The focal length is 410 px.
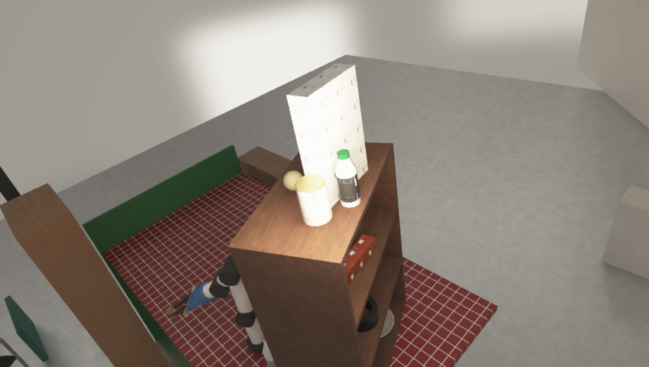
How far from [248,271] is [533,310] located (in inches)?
82.25

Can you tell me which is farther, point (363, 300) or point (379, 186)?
point (379, 186)

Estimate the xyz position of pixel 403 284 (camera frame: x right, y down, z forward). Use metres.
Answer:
(0.309, 0.392, 1.615)

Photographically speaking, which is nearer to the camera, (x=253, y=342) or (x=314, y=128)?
(x=314, y=128)

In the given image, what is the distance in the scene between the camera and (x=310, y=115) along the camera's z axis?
91.4cm

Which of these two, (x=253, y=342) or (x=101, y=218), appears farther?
(x=101, y=218)

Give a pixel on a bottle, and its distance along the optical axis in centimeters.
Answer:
(347, 180), 100.6 centimeters

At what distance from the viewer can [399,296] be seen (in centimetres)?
166.5

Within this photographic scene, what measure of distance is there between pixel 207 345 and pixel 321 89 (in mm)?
1231

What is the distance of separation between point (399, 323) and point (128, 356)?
1.65 metres

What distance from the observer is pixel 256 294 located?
108.4cm

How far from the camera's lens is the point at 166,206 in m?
2.48

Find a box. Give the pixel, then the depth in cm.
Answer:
[358, 255], 118.6 cm

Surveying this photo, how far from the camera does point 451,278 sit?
9.043 feet

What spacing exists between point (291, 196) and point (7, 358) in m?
1.99

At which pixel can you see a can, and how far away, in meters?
(314, 199), 0.962 meters

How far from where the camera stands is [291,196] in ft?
3.73

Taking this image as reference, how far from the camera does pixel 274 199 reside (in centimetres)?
113.6

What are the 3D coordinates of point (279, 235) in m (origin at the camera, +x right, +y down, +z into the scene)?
(-0.109, 0.126, 1.008)

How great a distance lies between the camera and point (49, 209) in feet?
6.33
